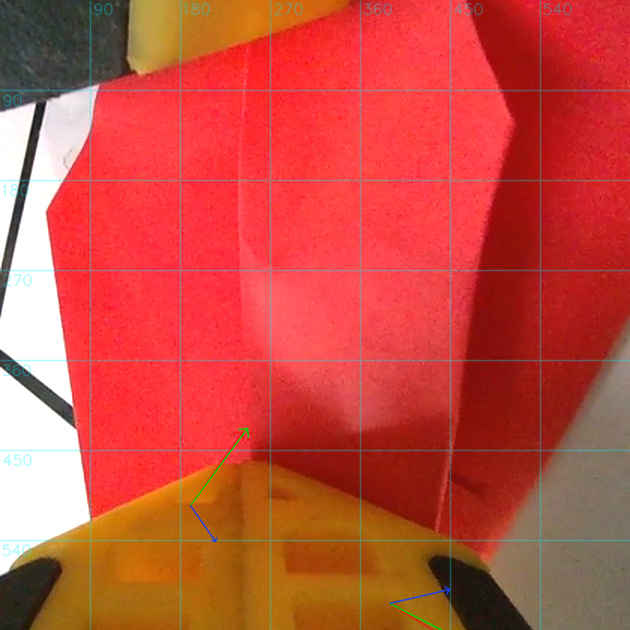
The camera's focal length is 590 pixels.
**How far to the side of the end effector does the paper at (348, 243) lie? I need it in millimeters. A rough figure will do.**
14 right

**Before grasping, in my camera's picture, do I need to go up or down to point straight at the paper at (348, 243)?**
up

